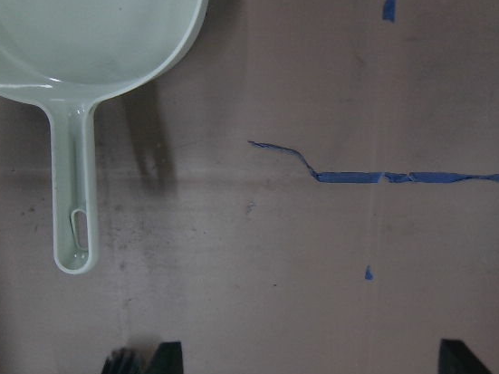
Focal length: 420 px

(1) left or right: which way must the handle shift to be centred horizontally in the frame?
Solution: Right
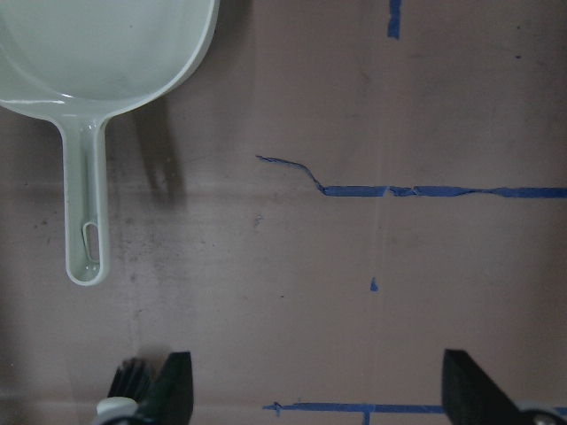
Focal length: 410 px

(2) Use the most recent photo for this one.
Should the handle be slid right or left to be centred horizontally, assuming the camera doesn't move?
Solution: Right
